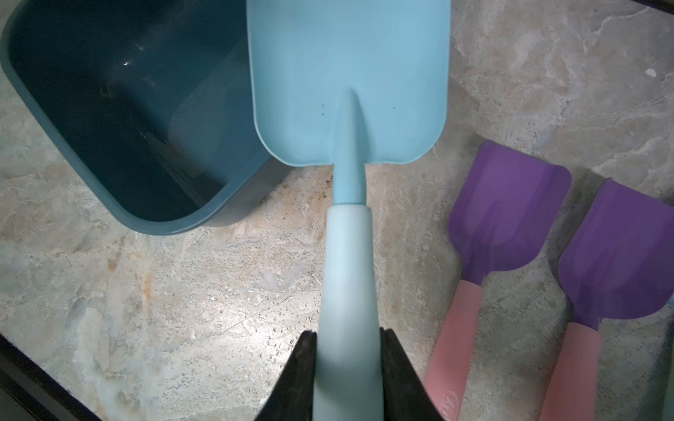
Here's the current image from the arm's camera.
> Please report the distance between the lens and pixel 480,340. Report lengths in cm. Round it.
Depth: 18 centimetres.
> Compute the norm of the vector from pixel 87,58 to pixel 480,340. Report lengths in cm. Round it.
Close to 41 centimetres.
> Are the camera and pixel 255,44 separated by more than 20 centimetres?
No.
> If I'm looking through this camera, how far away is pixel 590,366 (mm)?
Close to 156 millimetres.
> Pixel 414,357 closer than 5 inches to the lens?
No.
